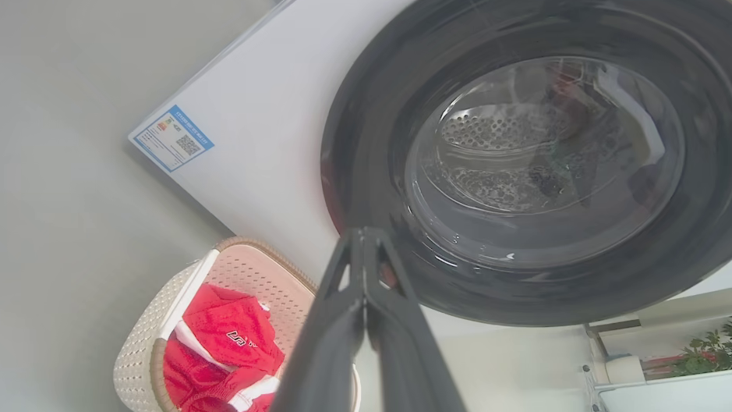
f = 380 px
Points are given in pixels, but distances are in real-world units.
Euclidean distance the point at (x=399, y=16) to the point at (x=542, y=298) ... 0.410 meters
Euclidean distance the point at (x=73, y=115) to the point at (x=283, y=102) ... 0.325 meters
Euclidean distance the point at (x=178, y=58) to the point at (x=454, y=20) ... 0.588 meters
